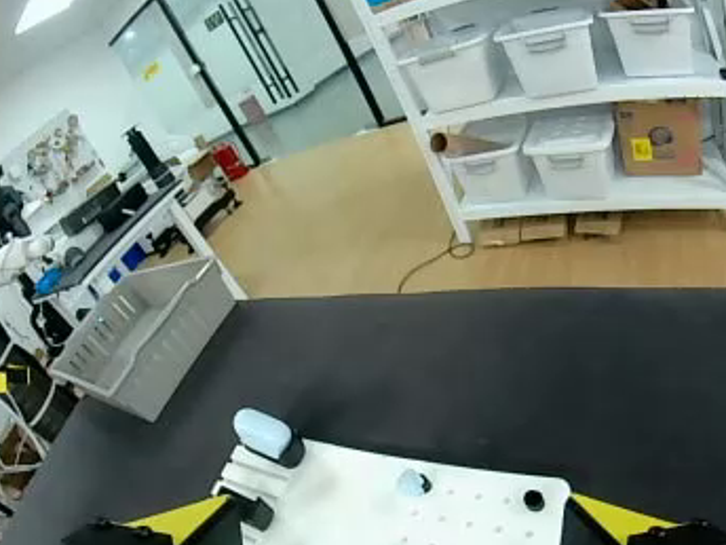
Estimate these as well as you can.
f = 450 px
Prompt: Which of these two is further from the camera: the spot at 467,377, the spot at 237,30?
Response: The spot at 237,30.

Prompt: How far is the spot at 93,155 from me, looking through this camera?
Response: Around 367 cm.

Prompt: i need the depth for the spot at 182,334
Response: Around 55 cm.

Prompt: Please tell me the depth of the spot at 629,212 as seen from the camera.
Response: Around 152 cm.

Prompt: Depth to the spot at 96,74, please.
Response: Around 387 cm.

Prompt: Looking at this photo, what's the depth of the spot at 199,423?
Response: Around 46 cm.

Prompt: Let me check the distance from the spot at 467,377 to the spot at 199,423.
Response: Around 31 cm.

